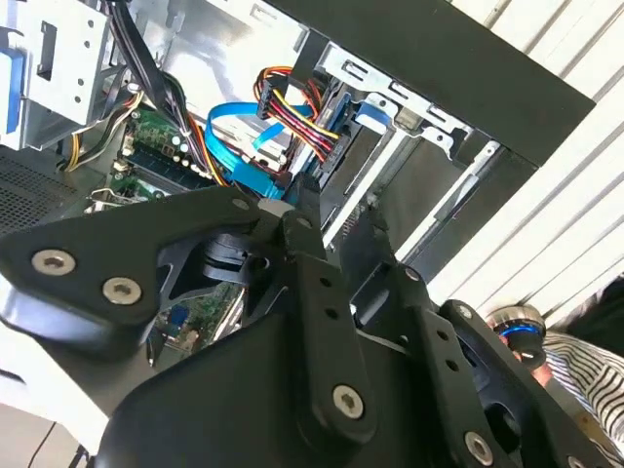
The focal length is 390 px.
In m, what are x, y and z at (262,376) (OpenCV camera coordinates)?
(-0.009, 0.027, 0.071)

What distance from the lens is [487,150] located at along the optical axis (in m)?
0.20

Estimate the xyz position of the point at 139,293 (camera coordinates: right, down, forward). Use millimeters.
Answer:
(-31, 12, 71)

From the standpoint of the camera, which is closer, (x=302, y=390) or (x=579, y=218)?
(x=302, y=390)

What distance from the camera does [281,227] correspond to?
0.386ft

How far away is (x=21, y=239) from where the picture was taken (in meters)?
0.07

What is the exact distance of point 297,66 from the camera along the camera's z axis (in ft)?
0.59

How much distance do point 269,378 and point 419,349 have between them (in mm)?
39

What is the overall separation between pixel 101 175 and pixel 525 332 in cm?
50.6

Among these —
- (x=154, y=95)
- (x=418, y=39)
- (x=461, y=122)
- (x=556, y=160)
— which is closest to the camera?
(x=418, y=39)

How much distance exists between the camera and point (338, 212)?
0.785ft

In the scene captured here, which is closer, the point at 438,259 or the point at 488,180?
the point at 488,180

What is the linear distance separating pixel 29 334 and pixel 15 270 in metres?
0.01

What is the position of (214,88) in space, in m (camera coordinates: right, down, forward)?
(-0.090, -0.133, 0.358)

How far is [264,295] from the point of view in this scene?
0.364ft

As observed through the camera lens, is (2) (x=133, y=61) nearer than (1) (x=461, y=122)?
No

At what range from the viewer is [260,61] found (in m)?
0.34

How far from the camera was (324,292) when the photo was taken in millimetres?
90

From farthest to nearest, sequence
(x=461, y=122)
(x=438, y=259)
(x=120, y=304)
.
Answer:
1. (x=438, y=259)
2. (x=461, y=122)
3. (x=120, y=304)

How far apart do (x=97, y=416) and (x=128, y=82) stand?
0.32m

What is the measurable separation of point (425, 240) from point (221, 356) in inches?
6.92

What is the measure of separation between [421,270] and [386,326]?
0.13 m

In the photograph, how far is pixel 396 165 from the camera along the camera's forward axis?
37.5cm
